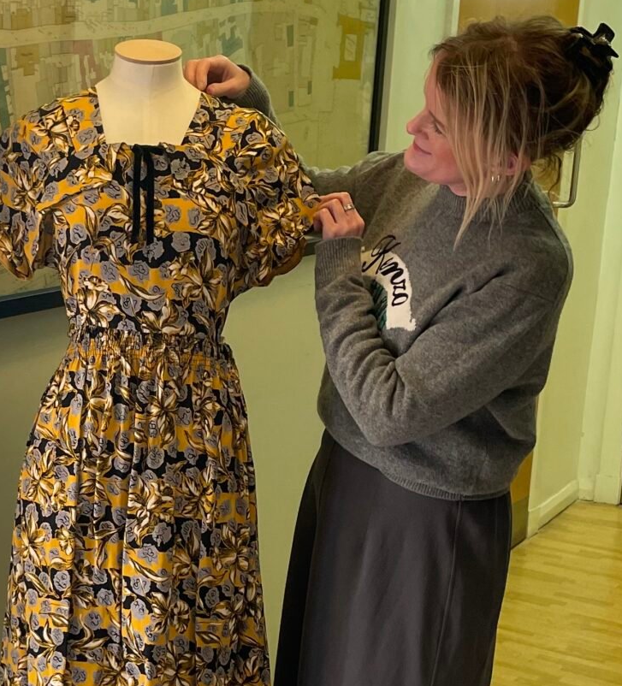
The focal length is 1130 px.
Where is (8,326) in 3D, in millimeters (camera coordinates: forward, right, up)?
(1608, -431, 24)

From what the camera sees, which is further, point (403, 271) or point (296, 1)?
point (296, 1)

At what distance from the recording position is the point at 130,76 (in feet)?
4.56

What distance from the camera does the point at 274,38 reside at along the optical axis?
217 centimetres

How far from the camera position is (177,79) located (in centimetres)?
142

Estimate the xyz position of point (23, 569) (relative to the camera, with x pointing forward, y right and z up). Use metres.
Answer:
(1.37, -0.35, -0.28)

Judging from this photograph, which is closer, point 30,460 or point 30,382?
point 30,460

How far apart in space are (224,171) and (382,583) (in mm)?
582

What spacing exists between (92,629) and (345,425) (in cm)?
43

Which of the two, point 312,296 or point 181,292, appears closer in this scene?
point 181,292

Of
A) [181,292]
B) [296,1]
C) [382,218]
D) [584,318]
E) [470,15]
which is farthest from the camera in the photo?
[584,318]

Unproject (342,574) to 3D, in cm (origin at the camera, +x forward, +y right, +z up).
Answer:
(155, 4, -32)

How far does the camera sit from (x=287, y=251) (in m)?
1.46

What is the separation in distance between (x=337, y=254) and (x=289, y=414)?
99 cm

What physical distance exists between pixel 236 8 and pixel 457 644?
46.2 inches

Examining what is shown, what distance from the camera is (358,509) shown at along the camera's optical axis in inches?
60.3

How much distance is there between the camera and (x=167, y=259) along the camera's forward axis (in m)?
1.34

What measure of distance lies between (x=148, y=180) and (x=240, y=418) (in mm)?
337

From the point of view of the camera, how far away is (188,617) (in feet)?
4.59

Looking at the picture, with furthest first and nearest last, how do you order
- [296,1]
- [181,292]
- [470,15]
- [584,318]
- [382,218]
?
[584,318] → [470,15] → [296,1] → [382,218] → [181,292]

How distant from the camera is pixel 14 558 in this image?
140 centimetres

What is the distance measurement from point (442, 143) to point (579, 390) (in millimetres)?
2854

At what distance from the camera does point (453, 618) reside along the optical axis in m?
1.51
